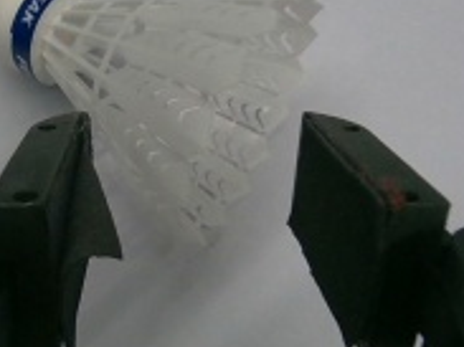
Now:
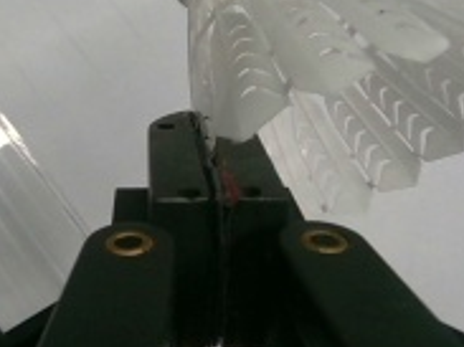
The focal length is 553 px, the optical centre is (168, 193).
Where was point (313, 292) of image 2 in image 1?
on the gripper
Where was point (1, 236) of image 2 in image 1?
out of view
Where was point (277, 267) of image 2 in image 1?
on the gripper
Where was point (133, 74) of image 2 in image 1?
out of view
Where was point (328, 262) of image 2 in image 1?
on the gripper
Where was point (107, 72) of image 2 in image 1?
out of view
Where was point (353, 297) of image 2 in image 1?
on the gripper
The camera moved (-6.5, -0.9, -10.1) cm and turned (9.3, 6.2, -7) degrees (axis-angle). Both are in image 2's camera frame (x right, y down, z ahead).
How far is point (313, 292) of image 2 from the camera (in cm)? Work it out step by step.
Match in image 1: it moves with the camera, so can't triangulate
Depth ≈ 7.0 cm
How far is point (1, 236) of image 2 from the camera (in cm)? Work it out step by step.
Match in image 1: out of view, so can't triangulate
Depth ≈ 22.8 cm
